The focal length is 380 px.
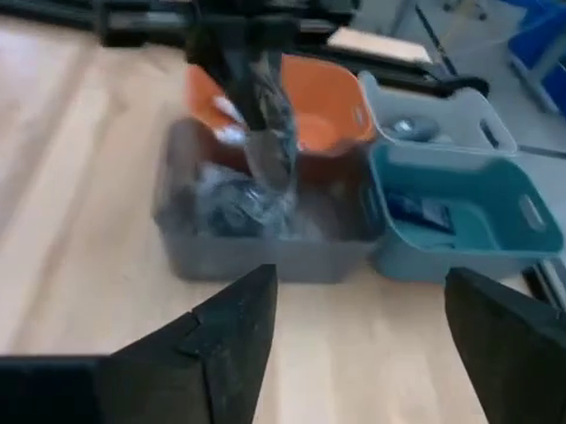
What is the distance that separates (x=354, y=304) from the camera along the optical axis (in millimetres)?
367

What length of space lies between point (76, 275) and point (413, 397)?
1.011 ft

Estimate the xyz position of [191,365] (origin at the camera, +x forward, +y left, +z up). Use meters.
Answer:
(0.057, 0.013, -0.022)

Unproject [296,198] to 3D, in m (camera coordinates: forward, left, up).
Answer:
(0.439, -0.017, 0.015)

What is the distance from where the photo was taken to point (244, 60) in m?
0.27

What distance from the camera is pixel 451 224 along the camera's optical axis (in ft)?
1.49

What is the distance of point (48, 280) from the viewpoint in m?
0.33

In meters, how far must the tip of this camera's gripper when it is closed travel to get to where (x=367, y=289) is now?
0.29

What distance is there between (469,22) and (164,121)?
3576 millimetres

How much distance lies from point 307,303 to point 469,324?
28.1 centimetres

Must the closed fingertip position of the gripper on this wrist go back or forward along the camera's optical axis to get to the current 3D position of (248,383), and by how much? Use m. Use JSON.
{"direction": "back", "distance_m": 0.026}

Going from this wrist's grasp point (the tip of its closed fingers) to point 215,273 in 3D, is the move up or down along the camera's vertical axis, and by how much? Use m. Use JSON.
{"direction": "down", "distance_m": 0.035}

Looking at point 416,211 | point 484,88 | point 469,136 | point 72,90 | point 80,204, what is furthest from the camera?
point 484,88

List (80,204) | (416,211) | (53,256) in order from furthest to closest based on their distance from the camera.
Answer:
(416,211) → (80,204) → (53,256)

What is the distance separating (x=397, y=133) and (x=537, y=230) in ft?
0.67

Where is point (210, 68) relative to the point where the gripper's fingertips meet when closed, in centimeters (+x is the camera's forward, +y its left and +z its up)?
(17.6, 7.4, 12.3)

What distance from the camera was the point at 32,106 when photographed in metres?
0.45

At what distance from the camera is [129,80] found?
1.680ft

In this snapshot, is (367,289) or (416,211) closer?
(367,289)

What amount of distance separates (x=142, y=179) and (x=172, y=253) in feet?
0.44

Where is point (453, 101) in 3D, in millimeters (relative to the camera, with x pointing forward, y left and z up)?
(527, -246, 159)

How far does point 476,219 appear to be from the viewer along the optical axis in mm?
467

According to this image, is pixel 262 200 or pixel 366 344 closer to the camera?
pixel 366 344

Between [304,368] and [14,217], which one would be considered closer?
[304,368]

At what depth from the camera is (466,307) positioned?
87mm

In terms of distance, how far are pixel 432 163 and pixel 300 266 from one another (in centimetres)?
21.5

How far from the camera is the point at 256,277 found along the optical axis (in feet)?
0.31
